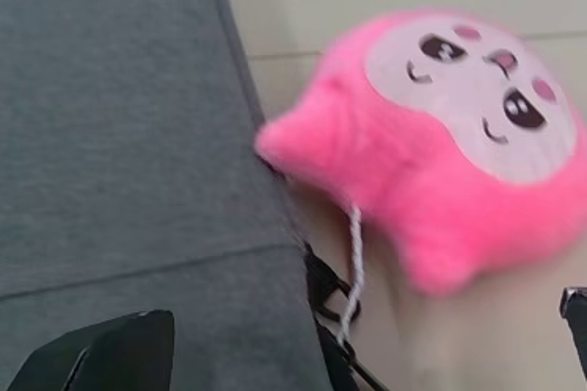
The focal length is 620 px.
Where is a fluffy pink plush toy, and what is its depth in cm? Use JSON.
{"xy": [435, 127], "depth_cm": 17.0}
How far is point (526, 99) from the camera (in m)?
0.180
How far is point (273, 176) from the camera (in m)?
0.168
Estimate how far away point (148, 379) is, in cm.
9.0
